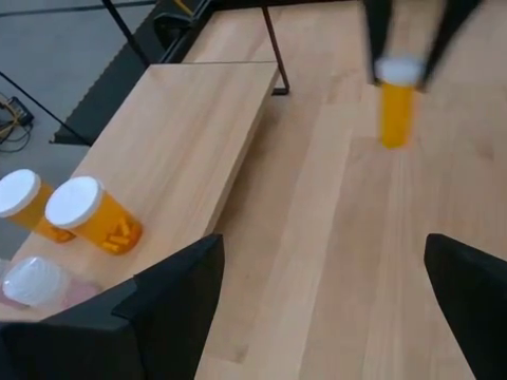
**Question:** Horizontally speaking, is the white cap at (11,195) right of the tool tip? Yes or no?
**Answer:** no

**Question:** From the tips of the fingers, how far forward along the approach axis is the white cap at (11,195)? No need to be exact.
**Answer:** 17 cm

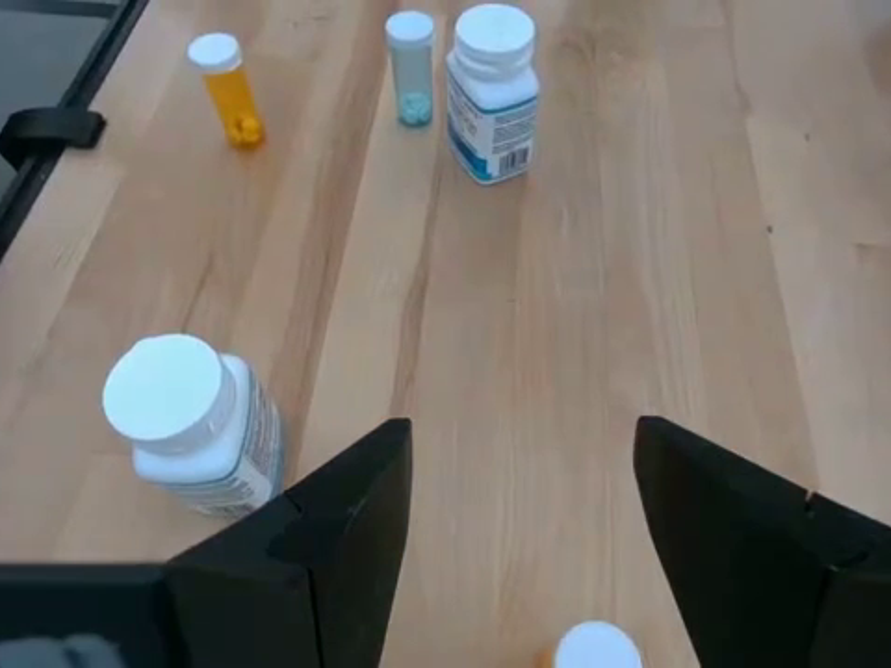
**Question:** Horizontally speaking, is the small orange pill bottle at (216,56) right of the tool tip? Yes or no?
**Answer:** no

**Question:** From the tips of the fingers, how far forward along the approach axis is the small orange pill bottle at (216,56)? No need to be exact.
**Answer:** 25 cm

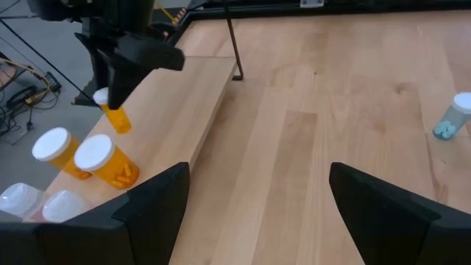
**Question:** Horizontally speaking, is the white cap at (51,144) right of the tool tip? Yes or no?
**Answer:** no

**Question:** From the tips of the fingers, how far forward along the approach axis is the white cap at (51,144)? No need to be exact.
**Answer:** 17 cm

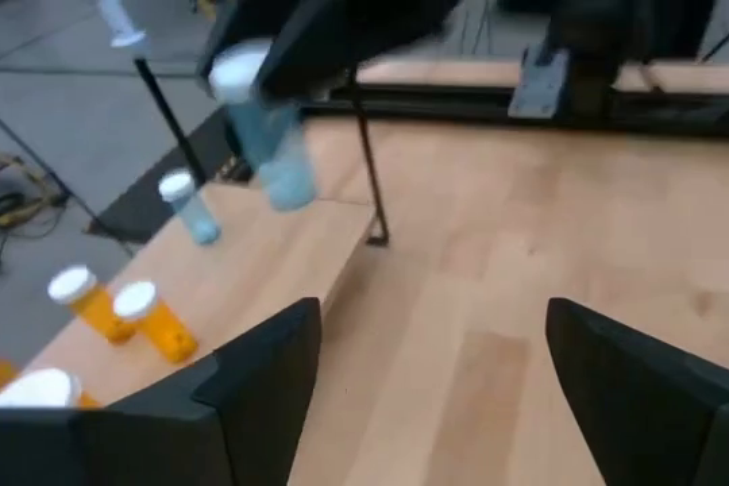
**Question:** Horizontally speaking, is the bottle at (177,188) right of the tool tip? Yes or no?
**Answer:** no

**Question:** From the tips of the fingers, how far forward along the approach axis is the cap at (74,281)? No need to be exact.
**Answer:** 16 cm

